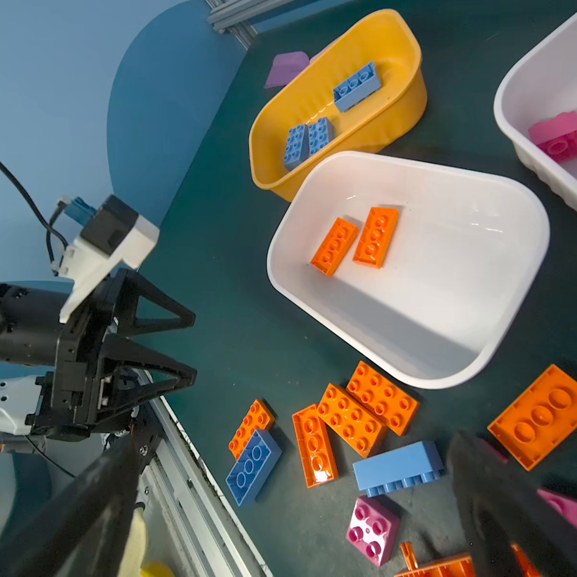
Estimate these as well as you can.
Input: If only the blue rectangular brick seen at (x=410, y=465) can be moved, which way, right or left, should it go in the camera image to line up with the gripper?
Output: Left.
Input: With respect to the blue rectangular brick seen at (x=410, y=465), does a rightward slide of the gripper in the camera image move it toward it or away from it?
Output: Toward it.
